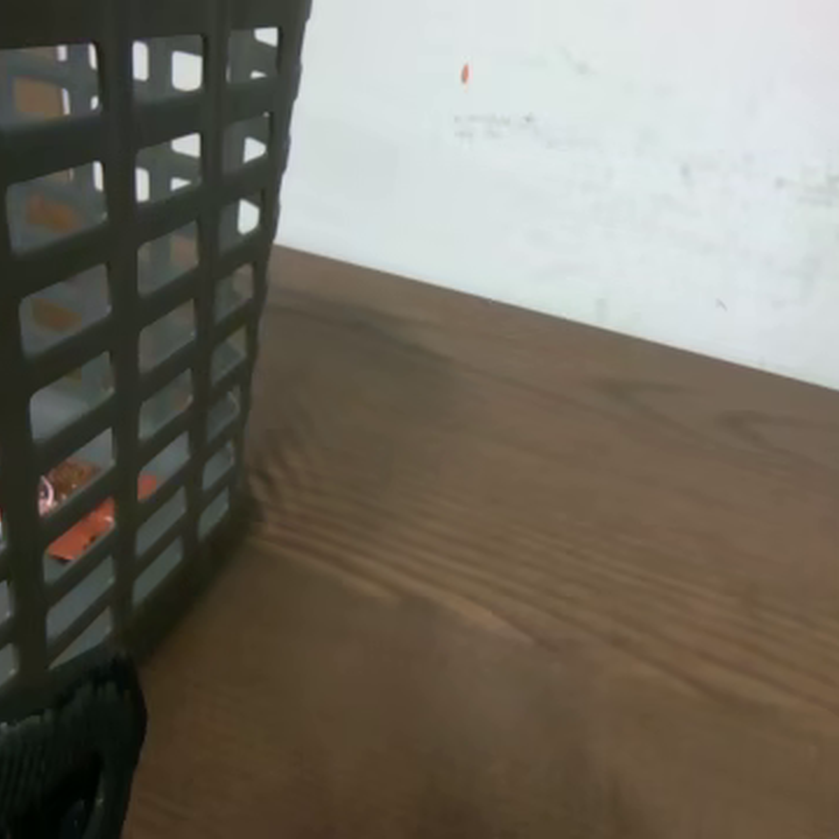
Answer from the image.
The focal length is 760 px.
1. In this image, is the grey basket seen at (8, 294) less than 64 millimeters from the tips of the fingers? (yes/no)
No
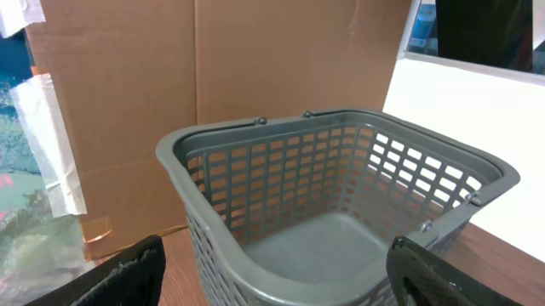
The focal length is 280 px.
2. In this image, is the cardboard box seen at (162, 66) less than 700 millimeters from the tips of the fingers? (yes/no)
Yes
